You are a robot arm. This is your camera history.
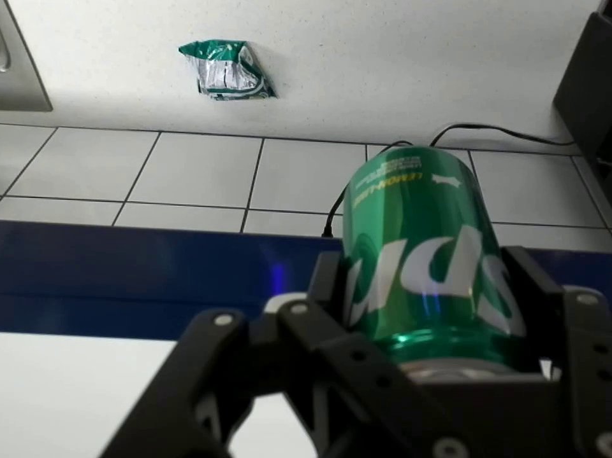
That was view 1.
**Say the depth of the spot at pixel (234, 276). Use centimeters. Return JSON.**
{"result_cm": 25.3}

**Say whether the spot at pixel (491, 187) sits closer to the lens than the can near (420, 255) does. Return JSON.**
{"result": false}

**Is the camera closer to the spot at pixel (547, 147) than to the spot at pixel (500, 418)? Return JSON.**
{"result": false}

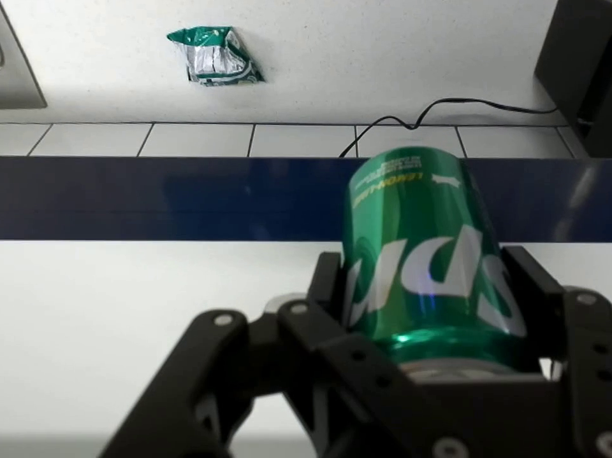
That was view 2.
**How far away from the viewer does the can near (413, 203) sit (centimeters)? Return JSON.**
{"result_cm": 15.1}

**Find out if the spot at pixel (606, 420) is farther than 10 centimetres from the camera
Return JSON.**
{"result": false}

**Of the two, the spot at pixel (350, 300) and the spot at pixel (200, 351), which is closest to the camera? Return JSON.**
{"result": "spot at pixel (200, 351)"}

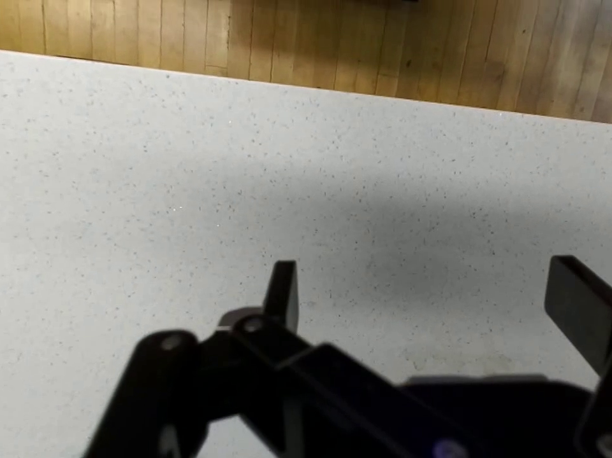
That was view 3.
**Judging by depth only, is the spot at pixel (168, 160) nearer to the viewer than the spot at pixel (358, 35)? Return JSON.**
{"result": true}

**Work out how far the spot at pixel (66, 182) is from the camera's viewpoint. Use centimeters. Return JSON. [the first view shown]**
{"result_cm": 82.4}

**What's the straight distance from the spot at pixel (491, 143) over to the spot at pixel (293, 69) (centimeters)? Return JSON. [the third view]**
{"result_cm": 87.8}

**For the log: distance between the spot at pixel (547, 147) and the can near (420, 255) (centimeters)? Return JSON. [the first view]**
{"result_cm": 88.9}

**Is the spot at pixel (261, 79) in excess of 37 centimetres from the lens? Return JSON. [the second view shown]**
{"result": true}

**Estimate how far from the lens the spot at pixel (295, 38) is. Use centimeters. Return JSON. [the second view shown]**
{"result_cm": 81.3}

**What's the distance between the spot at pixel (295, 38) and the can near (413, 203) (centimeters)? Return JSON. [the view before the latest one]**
{"result_cm": 74.0}

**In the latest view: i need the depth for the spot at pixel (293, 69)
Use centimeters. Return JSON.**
{"result_cm": 124.8}

